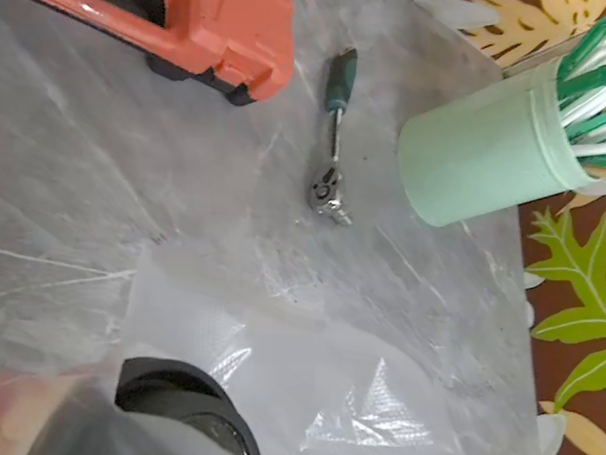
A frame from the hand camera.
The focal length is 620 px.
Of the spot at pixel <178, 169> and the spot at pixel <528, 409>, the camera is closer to the spot at pixel <178, 169>.
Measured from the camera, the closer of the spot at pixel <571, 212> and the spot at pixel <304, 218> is the spot at pixel <304, 218>.
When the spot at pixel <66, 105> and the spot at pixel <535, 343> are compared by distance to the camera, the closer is the spot at pixel <66, 105>.
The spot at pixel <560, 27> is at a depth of 77.5 centimeters.
